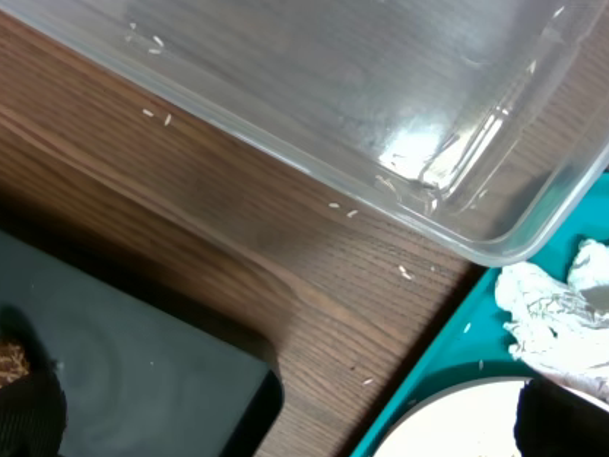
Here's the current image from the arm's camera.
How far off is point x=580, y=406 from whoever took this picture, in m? 0.080m
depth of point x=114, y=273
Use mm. 293mm
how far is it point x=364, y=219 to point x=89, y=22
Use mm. 191mm
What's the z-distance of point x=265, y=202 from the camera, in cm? 28.1cm
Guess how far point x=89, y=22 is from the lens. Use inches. 10.2in
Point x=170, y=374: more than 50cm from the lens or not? No
